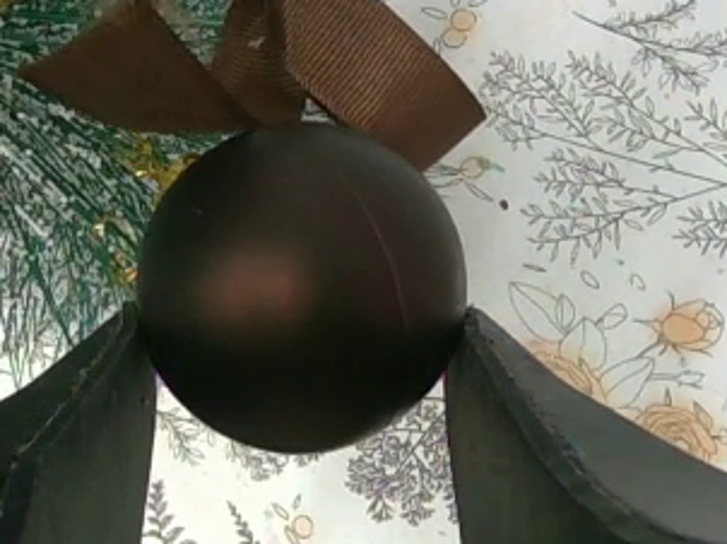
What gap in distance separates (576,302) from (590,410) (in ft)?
0.76

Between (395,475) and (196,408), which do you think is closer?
(196,408)

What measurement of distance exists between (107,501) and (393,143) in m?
0.08

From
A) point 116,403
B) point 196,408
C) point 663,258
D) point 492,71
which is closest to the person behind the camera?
point 116,403

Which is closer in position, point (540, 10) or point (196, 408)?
point (196, 408)

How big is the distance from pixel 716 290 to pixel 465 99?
0.19m

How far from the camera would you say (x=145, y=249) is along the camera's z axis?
13.3 cm

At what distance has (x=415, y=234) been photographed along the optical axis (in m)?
0.13

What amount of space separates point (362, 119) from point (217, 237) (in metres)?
0.04

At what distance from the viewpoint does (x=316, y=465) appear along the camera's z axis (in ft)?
1.09

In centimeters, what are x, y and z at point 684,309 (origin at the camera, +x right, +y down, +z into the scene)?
(10.6, 1.2, 31.9)

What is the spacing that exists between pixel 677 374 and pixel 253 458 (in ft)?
0.48

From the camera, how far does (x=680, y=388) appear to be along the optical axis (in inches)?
12.41

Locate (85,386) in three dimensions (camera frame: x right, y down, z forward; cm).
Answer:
(-3.2, 1.3, 10.7)

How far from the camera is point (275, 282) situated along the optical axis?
0.406ft

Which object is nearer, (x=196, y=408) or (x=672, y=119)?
(x=196, y=408)

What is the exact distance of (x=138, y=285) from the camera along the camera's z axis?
136 mm

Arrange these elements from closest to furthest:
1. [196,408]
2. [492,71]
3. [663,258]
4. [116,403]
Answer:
[116,403], [196,408], [663,258], [492,71]

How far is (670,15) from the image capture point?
339 millimetres

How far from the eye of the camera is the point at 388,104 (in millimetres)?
155

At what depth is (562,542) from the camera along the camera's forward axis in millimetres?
79

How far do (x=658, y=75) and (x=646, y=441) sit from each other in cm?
26.9

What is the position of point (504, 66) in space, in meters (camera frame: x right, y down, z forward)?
(0.052, -0.076, 0.348)
